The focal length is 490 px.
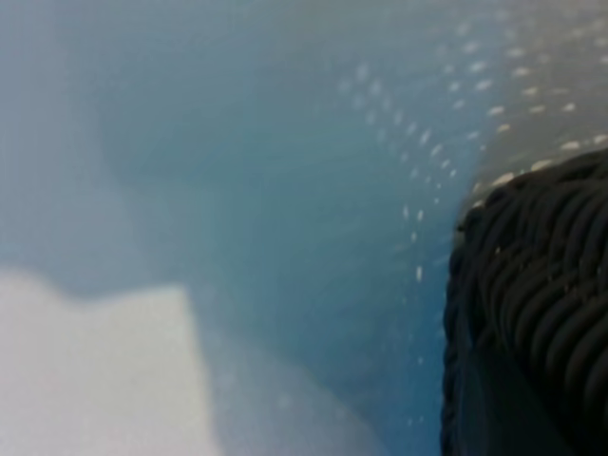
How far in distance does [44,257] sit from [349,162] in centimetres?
7.2

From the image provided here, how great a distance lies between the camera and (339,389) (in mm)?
154

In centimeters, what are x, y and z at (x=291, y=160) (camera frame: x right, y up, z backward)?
(-0.5, 1.3, -11.8)

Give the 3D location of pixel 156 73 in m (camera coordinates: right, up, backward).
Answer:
(-0.031, 0.029, -0.099)

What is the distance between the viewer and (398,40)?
0.119m

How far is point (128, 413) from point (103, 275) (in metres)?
0.039

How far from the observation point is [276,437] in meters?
0.149

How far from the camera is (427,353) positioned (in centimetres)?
16.2

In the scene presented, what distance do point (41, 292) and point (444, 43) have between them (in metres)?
0.110

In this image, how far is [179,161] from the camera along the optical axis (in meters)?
0.107

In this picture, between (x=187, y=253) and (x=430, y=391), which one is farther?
(x=430, y=391)

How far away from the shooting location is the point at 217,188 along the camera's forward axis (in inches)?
4.45

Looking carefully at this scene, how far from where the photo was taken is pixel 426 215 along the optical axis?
0.143 metres

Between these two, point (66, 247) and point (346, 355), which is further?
point (346, 355)

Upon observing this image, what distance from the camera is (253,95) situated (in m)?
0.109

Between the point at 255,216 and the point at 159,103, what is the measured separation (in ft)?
0.113

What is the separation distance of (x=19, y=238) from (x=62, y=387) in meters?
0.038

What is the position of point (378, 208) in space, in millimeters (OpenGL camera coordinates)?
(19, 2, -135)

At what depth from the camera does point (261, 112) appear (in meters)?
0.111

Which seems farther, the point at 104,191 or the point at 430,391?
the point at 430,391

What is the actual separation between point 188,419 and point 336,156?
0.079 meters
